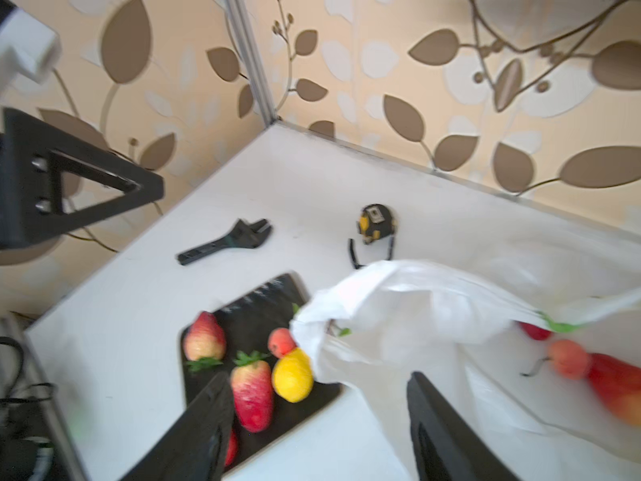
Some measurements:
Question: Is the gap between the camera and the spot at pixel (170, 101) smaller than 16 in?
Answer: No.

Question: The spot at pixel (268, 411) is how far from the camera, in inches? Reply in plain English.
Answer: It's about 13.5 in away.

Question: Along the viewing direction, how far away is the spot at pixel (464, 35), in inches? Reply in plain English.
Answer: 16.0 in.

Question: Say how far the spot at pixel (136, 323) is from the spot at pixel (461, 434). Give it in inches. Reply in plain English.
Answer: Just about 21.8 in.

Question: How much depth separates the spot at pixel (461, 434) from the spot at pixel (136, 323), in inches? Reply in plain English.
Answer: The spot at pixel (136, 323) is 16.2 in farther back.

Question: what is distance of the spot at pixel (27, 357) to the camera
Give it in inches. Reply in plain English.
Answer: 18.7 in, roughly.

